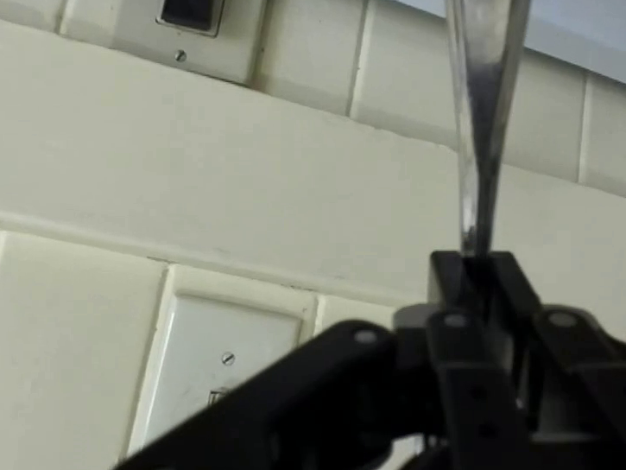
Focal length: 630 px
At what distance from the camera does pixel 133,440 appear? around 329 millimeters
Quick one: depth of the fork @ 487,86? around 148 millimeters
Check whether pixel 578,244 lies at a greater depth than pixel 493,67. (Y/N) Y
Find the distance between pixel 470,188 and the camera. around 159 millimeters
